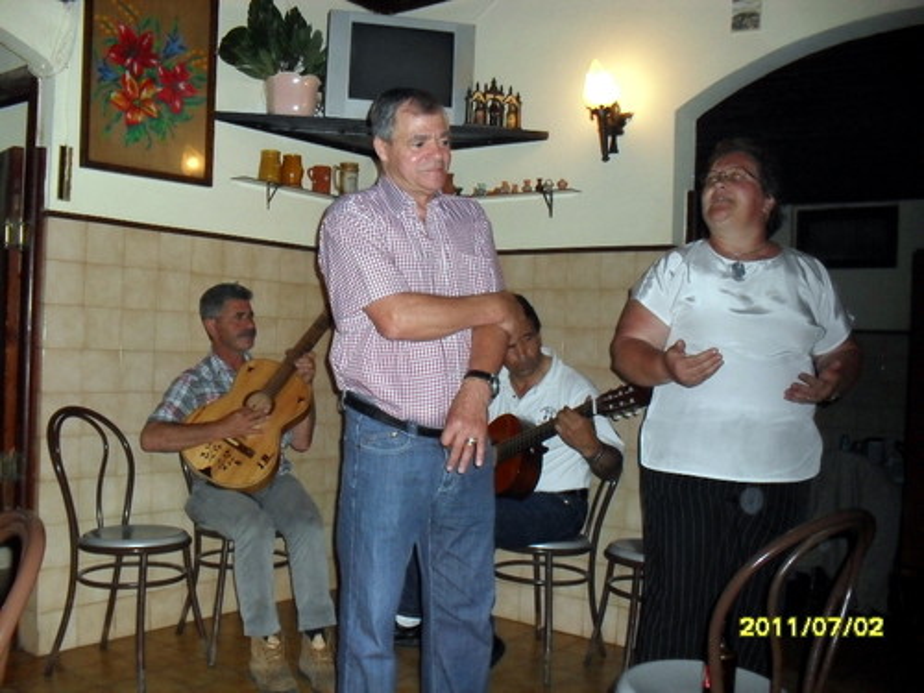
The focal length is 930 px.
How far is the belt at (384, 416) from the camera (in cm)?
220.0
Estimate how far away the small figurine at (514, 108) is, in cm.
383.8
